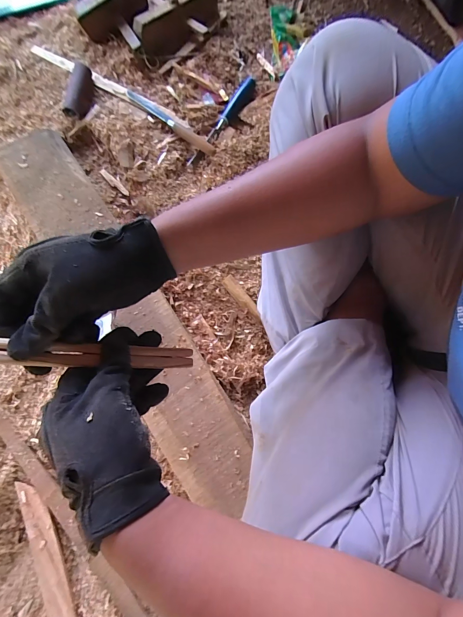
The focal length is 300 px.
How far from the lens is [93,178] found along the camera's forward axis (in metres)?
0.58

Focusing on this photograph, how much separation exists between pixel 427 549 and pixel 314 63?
0.49m

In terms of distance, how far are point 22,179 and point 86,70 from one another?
10.51 inches

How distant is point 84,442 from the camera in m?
0.21

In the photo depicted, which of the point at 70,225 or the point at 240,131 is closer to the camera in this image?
the point at 70,225

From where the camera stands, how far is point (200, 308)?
53.7 centimetres

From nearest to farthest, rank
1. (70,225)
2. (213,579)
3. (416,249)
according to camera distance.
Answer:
(213,579) → (416,249) → (70,225)

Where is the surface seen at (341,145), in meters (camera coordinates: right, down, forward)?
(0.103, -0.153, 0.283)

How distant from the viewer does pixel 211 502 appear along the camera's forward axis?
42.3cm

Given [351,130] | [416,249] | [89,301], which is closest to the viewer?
[89,301]

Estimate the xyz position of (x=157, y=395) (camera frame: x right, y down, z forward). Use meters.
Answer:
(-0.075, 0.088, 0.307)

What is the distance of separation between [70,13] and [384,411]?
3.031 feet

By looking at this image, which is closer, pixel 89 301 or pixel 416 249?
pixel 89 301

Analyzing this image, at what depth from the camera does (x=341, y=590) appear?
206 mm

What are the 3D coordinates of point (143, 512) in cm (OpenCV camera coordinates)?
(-6.1, 14.2, 21.0)

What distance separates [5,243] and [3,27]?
1.548ft

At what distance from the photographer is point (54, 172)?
512 mm

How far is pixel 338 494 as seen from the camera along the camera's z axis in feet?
0.90

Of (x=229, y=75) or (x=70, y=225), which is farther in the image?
(x=229, y=75)

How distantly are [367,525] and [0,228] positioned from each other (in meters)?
0.71

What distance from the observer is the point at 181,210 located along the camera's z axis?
0.27 metres

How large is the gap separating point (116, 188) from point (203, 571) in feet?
1.90

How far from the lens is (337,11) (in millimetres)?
672
